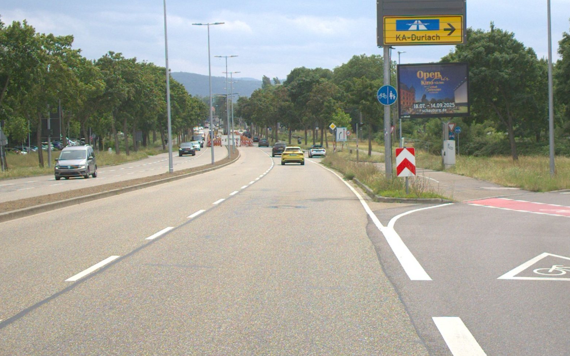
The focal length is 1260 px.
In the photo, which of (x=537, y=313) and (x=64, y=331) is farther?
(x=537, y=313)

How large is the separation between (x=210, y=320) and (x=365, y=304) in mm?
1832

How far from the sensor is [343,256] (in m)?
16.9

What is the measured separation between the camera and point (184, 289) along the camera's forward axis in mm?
13099

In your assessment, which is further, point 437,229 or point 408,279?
point 437,229

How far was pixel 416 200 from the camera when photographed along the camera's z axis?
32451mm

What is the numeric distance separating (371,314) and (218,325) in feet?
4.94

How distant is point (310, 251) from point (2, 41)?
64155mm

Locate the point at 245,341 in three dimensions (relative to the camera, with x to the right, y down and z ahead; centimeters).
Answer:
(-31, 125, 973)

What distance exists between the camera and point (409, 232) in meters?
21.7

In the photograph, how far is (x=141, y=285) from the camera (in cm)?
1341

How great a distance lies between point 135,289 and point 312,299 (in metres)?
1.95

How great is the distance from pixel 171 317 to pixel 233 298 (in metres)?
1.47

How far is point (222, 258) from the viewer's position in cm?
1658

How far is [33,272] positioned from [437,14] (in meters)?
23.7

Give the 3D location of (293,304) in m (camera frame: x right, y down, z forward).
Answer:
(0.08, 1.18, 11.86)

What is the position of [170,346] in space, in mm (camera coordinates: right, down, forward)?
(-860, 1251, 9435)

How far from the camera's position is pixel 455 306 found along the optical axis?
11.7m

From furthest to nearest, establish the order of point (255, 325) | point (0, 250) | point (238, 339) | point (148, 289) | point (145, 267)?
point (0, 250)
point (145, 267)
point (148, 289)
point (255, 325)
point (238, 339)

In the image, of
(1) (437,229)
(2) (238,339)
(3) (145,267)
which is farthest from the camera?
(1) (437,229)

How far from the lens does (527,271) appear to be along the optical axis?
15123 millimetres

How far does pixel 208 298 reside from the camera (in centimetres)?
1236

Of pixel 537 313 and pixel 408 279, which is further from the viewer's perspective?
pixel 408 279
